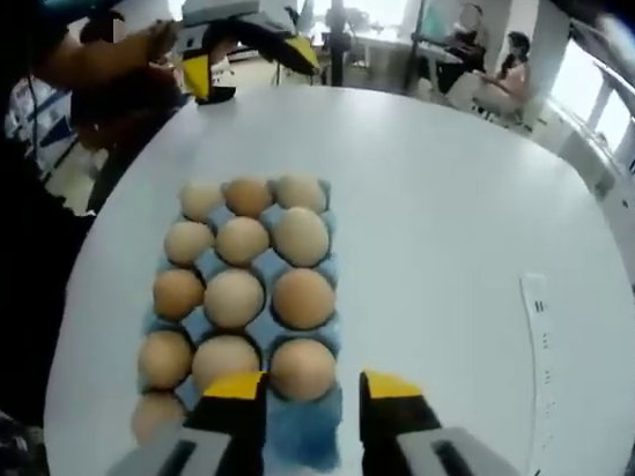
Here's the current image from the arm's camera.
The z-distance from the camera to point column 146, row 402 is 0.10 m.
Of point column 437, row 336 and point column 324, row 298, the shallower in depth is point column 324, row 298.
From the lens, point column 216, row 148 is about 0.32 m away.
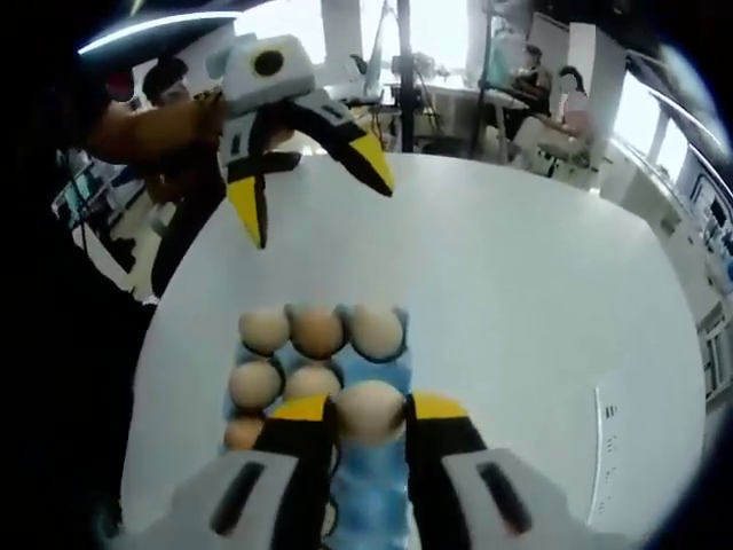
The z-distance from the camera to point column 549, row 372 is 0.18 m.
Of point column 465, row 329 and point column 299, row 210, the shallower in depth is point column 465, row 329.
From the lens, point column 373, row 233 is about 0.30 m away.
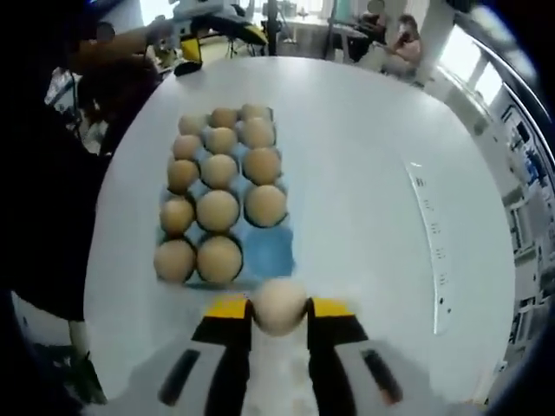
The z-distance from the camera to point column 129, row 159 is 0.24 m.
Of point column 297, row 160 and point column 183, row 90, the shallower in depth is point column 297, row 160.
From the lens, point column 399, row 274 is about 0.18 m away.
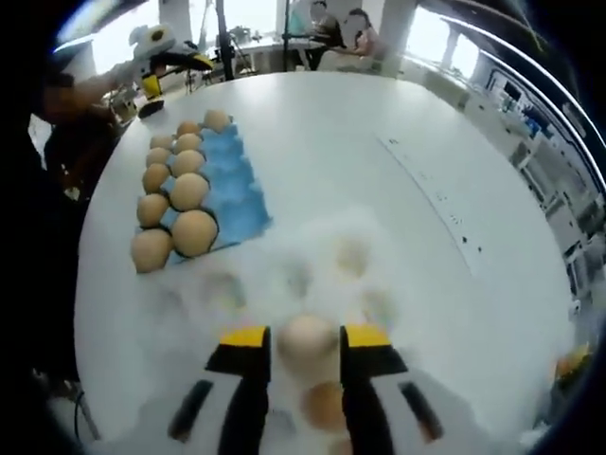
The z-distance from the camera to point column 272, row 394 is 0.10 m.
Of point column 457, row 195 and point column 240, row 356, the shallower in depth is point column 240, row 356.
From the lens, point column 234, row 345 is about 0.08 m away.
